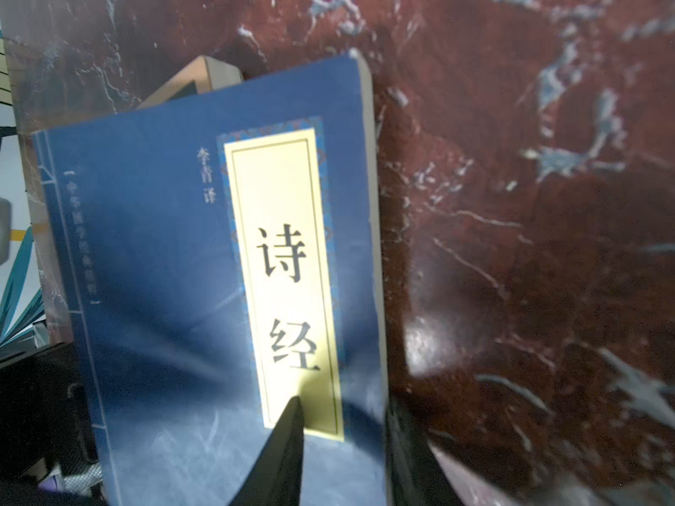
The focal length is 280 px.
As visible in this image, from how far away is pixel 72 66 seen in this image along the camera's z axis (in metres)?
0.19

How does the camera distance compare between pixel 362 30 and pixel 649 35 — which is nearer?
pixel 649 35

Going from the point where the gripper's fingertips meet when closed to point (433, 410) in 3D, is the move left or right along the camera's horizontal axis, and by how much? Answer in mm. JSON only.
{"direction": "right", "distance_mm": 28}

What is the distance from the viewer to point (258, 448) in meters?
0.11

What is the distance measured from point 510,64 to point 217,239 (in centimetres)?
9.2

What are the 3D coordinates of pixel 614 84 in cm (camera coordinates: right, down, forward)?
(5.4, -3.0, 5.3)

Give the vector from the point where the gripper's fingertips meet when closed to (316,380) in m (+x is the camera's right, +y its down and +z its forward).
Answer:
(-0.009, -0.011, -0.003)

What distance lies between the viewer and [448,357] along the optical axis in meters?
0.08

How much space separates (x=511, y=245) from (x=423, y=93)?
0.139 feet

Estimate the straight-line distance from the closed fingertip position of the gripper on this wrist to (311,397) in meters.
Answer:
0.01

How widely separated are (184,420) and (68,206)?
9.7cm

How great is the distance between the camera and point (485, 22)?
6.3cm

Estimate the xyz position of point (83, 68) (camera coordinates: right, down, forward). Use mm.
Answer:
(-161, -109, 182)

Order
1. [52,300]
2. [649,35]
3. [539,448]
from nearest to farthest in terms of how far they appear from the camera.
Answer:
[649,35] < [539,448] < [52,300]

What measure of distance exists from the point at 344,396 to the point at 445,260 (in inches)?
1.98

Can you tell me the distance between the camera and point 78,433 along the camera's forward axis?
0.465 feet

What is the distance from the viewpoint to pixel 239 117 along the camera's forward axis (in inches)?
3.28

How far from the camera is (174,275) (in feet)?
0.35

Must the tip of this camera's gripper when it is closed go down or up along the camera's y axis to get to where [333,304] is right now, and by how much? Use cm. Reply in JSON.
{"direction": "up", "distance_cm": 3.5}

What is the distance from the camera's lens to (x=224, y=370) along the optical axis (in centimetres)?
10.7

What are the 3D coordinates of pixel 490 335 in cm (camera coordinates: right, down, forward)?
(4.1, 2.1, 7.5)

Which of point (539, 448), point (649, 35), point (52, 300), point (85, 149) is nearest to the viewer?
point (649, 35)

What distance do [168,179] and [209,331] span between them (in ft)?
0.17

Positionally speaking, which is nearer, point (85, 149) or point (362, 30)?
point (362, 30)

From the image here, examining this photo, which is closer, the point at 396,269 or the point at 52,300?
the point at 396,269

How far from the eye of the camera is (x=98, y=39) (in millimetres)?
165

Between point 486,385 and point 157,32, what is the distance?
0.19m
